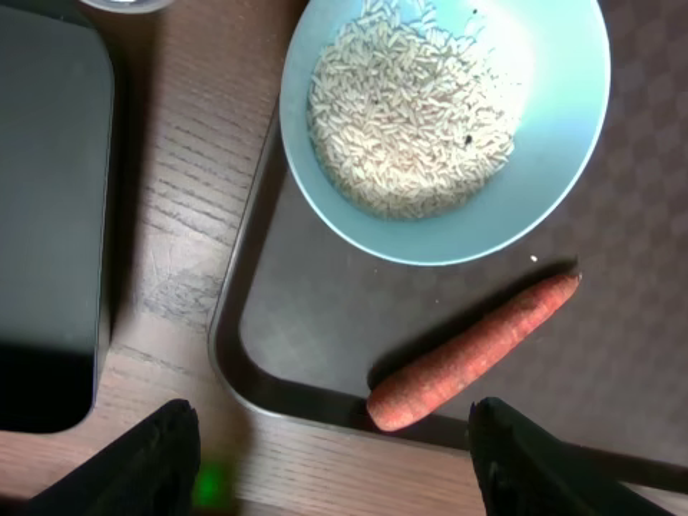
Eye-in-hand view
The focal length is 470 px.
<question>how much distance between gripper fingers and the carrot near (446,370)</question>
<answer>0.16m in a straight line.</answer>
